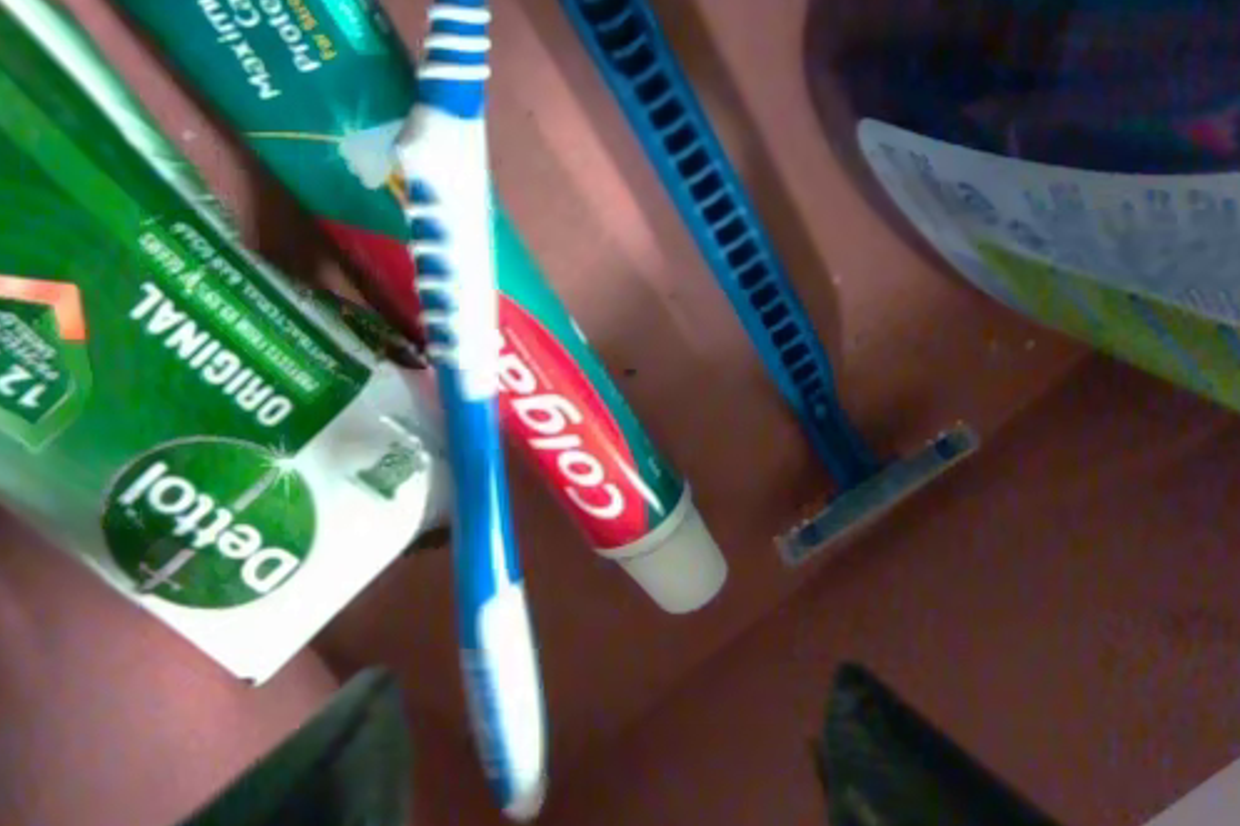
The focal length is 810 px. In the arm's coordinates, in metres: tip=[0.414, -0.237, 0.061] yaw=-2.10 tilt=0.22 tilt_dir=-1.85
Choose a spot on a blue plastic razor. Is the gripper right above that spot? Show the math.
Blue plastic razor: pixel (732, 268)
Spot straight below the gripper: (554, 509)
Error right in the image ~ 0.035 m
Error up in the image ~ 0.037 m
Image right, in the arm's axes = (cos(yaw), sin(yaw)) = (cos(-2.10), sin(-2.10)) = (-0.505, -0.863)
Image up, in the arm's axes = (-sin(yaw), cos(yaw)) = (0.863, -0.505)
Move = error right * image right + error up * image up = 0.035 * (-0.505, -0.863) + 0.037 * (0.863, -0.505) = (0.014, -0.049) m
New position = tip + move = (0.414, -0.237) + (0.014, -0.049) = (0.428, -0.286) m
Length of the move = sqrt(0.014**2 + (-0.049)**2) = 0.051 m
Lined up (within 0.02 m)? 0.051 >= 0.02, so no
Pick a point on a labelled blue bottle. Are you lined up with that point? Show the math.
Labelled blue bottle: pixel (1118, 220)
Spot straight below the gripper: (554, 509)
Error right in the image ~ 0.053 m
Error up in the image ~ 0.055 m
Image right, in the arm's axes = (cos(yaw), sin(yaw)) = (cos(-2.10), sin(-2.10)) = (-0.505, -0.863)
Image up, in the arm's axes = (-sin(yaw), cos(yaw)) = (0.863, -0.505)
Move = error right * image right + error up * image up = 0.053 * (-0.505, -0.863) + 0.055 * (0.863, -0.505) = (0.021, -0.074) m
New position = tip + move = (0.414, -0.237) + (0.021, -0.074) = (0.435, -0.311) m
Length of the move = sqrt(0.021**2 + (-0.074)**2) = 0.077 m
Lined up (within 0.02 m)? 0.077 >= 0.02, so no
